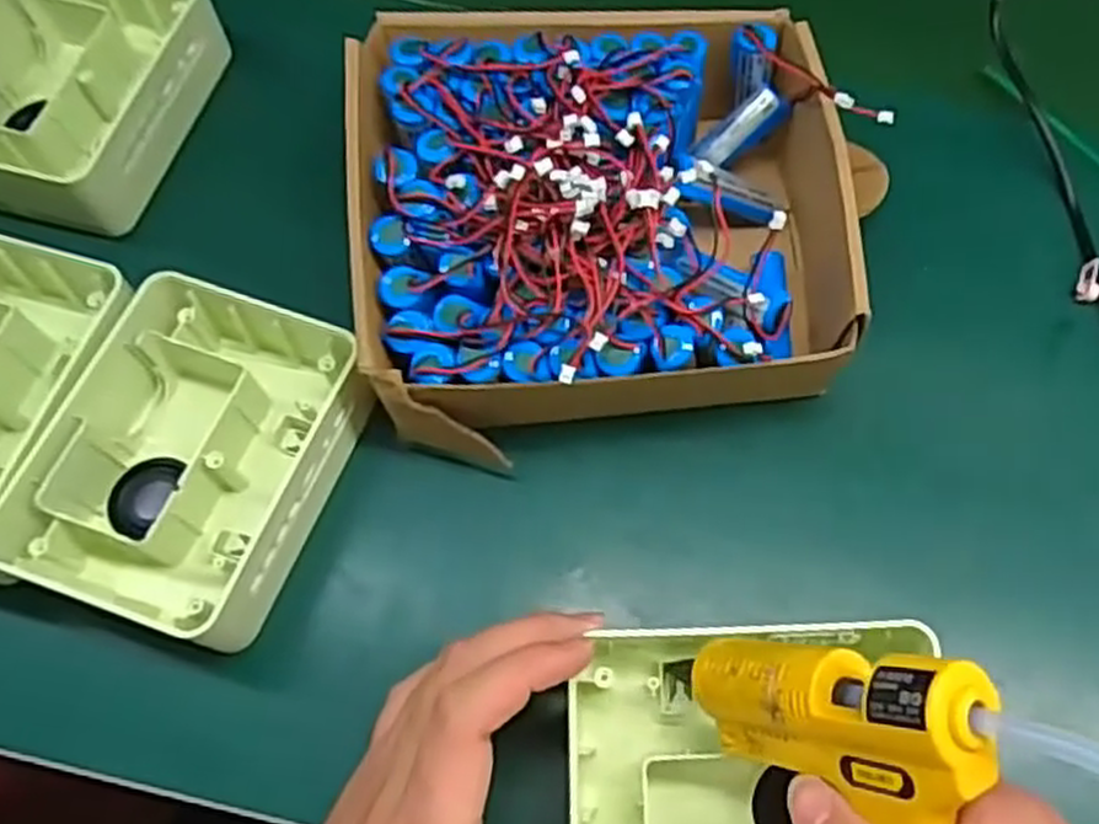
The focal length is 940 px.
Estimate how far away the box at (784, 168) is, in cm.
45.3
